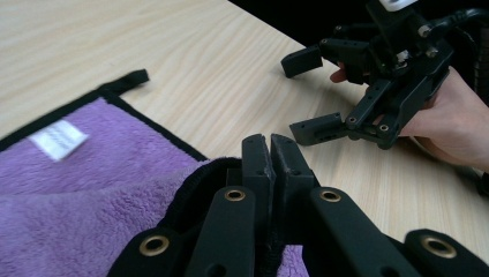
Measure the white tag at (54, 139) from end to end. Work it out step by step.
True span ≈ 2.1 cm
Endpoints: (43, 151), (71, 124)
Apparent span = √((71 - 43)² + (151 - 124)²) = 39 px
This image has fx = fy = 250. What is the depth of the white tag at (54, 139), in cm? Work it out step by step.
Distance = focal length × true span / apparent span = 250 × 2.1 / 39 = 13.5 cm
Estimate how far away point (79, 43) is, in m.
0.204
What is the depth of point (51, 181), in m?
0.131
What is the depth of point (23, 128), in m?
0.142
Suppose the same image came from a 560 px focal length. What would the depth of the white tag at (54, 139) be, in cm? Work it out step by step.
Distance = focal length × true span / apparent span = 560 × 2.1 / 39 = 30.2 cm
